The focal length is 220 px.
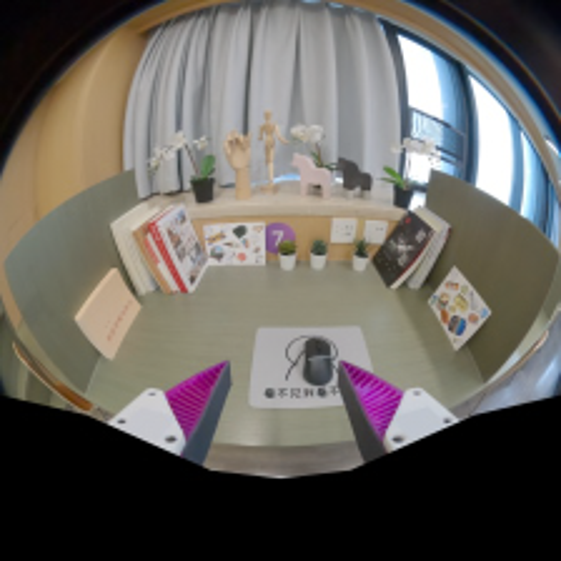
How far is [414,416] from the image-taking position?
69 mm

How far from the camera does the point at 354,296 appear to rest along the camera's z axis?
2.004 ft

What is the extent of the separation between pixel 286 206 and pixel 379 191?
1.572 feet

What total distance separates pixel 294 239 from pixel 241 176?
27.4 centimetres

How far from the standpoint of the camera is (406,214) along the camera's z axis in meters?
0.632

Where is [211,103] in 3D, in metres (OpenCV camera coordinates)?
(-0.313, -0.795, 0.705)

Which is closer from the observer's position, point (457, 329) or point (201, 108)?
point (457, 329)

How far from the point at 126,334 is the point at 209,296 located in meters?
0.277

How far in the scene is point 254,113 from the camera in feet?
2.421

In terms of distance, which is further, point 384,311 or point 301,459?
point 301,459

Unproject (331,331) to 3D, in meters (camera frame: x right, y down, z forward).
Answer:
(0.122, 0.124, 0.505)

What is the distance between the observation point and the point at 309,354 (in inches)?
16.37

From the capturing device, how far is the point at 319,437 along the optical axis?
305 millimetres

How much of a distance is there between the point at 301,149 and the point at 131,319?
0.998 metres

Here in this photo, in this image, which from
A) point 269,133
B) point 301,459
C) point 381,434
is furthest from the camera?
point 301,459

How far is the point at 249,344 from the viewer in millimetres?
481

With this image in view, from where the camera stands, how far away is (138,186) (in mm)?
819

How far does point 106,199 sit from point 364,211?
800 millimetres

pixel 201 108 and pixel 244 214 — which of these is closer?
pixel 244 214

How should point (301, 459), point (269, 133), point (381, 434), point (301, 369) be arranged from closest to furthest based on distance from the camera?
1. point (381, 434)
2. point (301, 369)
3. point (269, 133)
4. point (301, 459)

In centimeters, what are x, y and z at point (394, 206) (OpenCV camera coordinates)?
(40.8, -26.3, 68.1)

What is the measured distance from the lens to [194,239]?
677mm

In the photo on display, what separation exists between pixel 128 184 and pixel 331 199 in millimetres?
687
